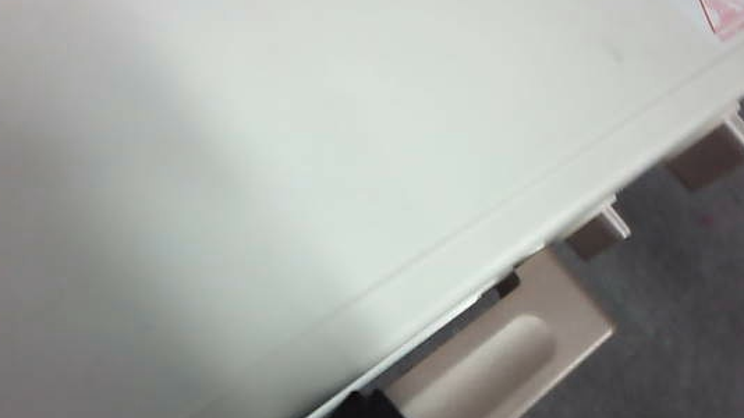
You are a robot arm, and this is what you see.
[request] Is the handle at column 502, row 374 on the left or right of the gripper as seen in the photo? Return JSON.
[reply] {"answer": "right"}
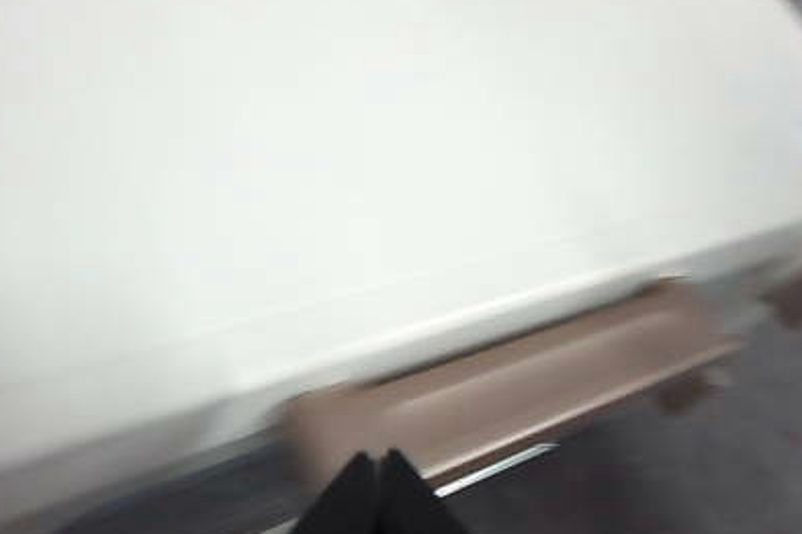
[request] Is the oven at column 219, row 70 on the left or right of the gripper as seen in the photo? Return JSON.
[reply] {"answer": "left"}
